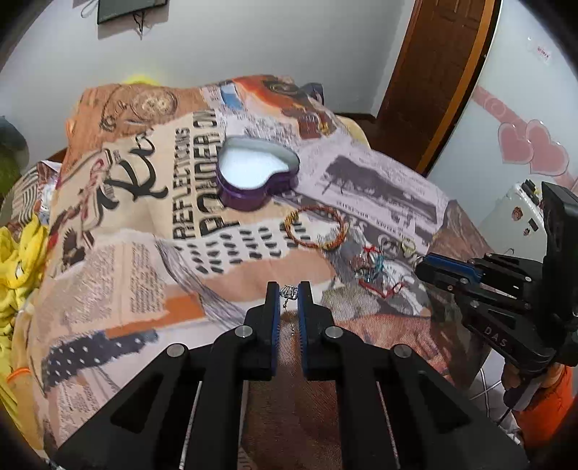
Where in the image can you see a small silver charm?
[288,291]

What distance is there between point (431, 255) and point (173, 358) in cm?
20.5

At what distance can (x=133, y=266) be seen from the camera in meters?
0.143

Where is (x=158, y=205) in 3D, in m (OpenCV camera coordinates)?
(-0.148, -0.031, 0.217)

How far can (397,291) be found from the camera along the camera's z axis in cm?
18.7

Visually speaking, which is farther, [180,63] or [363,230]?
[180,63]

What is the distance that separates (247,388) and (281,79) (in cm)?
85.4

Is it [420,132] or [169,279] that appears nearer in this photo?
[169,279]

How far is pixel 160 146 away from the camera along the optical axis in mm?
269

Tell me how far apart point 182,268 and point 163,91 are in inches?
21.87

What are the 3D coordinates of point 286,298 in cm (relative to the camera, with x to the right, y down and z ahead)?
(-0.2, 5.0, 16.6)

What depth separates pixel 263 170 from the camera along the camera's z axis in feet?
0.813

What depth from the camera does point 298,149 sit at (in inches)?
13.10

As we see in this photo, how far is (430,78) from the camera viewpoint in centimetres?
121.8

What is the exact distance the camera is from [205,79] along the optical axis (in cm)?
106.5

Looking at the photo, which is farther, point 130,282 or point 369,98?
point 369,98

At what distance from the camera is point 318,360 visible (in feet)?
0.213

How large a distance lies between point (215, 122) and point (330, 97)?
1697 millimetres
